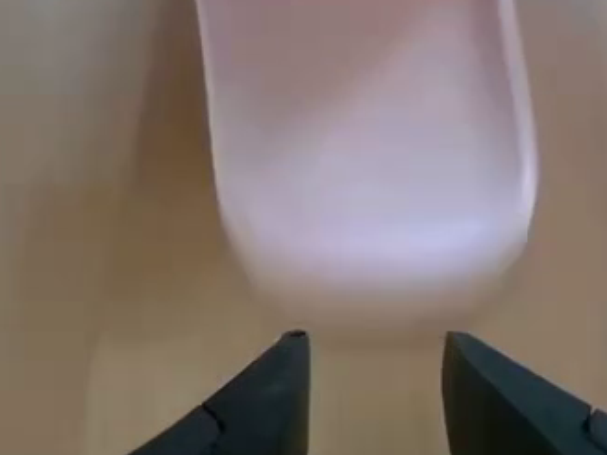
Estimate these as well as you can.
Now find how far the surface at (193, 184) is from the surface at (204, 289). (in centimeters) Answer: 3.4
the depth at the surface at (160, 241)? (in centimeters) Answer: 17.7
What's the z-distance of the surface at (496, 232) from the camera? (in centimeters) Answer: 16.3
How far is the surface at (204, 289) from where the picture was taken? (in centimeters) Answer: 16.9
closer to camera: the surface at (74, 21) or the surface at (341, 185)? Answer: surface at (341, 185)
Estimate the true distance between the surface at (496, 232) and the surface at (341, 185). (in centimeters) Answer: 4.5
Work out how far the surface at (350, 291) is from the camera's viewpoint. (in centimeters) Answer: 16.2
